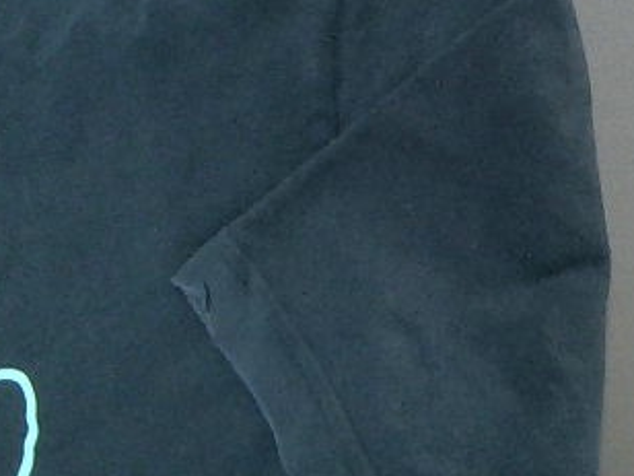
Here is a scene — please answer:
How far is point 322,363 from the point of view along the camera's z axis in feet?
0.89

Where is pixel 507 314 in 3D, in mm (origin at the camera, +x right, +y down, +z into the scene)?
(51, 21, 255)

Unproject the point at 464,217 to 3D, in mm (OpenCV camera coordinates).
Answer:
(41, -6, 263)

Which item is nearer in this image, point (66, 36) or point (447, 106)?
point (447, 106)

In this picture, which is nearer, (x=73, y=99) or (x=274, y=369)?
(x=274, y=369)

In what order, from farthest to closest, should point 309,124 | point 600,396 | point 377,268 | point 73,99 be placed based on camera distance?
point 73,99 → point 309,124 → point 377,268 → point 600,396

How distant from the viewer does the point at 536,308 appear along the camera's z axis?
0.25 meters

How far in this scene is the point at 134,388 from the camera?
1.006 feet

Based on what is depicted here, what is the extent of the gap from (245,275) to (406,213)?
0.175 feet

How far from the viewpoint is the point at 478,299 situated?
259 millimetres

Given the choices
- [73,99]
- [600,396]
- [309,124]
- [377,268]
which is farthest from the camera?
[73,99]

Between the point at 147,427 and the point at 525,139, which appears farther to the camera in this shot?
the point at 147,427

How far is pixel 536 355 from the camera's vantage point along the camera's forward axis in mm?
249

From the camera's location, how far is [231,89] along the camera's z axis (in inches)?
11.85

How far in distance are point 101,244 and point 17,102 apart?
60 mm

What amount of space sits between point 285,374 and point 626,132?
119 millimetres

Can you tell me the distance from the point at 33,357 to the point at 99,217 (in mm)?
50

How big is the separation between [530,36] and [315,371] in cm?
11.1

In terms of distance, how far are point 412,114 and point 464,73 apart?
1.9 centimetres

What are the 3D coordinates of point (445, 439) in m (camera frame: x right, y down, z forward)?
(0.033, 0.052, 0.247)

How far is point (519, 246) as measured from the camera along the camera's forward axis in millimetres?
257

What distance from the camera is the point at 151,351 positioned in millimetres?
305

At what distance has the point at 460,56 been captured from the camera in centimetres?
26.2
